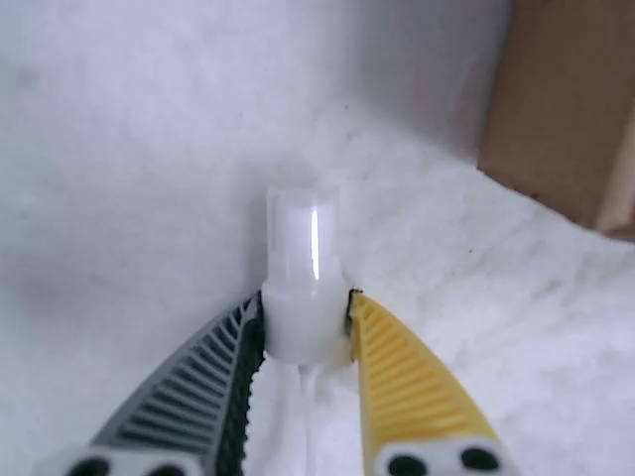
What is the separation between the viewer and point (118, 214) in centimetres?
11.7

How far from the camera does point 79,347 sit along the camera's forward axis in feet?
0.423

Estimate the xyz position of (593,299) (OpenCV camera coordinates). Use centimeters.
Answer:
(7.6, 1.6, 12.4)

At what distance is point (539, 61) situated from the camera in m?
0.082

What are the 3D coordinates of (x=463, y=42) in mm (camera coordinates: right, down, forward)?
(34, -46, 105)

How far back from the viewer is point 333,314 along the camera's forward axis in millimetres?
112

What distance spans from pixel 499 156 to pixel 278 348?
0.069 meters

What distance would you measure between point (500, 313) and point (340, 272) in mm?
48

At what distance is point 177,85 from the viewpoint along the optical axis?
0.353 ft

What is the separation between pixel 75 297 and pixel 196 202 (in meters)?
0.044

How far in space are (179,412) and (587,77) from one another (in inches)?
3.43

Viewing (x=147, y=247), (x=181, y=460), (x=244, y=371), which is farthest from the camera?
(x=147, y=247)

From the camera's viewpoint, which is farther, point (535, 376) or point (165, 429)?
point (535, 376)

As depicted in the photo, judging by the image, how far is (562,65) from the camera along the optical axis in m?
0.074

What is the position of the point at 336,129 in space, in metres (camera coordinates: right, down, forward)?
(0.005, -0.027, 0.110)

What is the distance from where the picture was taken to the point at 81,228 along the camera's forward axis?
11.8cm

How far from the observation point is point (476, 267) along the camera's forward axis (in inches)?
4.76

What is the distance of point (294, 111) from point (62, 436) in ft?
0.398

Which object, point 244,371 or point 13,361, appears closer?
point 244,371

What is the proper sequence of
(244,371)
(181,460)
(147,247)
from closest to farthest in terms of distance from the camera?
(181,460), (244,371), (147,247)

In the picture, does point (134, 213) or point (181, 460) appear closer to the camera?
point (181, 460)

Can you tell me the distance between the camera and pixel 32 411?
0.136 meters

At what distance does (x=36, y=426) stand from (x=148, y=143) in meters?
0.096
